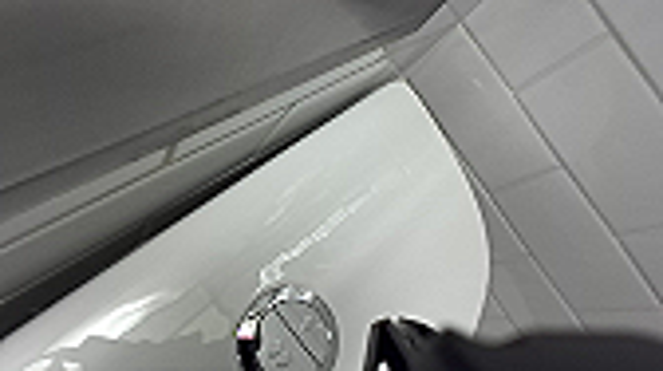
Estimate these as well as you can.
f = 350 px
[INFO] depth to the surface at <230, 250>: 0.20 meters
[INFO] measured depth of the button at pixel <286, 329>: 0.19 meters
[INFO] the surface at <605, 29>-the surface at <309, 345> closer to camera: The surface at <309, 345>
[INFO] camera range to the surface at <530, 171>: 0.32 meters
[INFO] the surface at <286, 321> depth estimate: 0.20 meters
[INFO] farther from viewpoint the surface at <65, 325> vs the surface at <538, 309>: The surface at <538, 309>
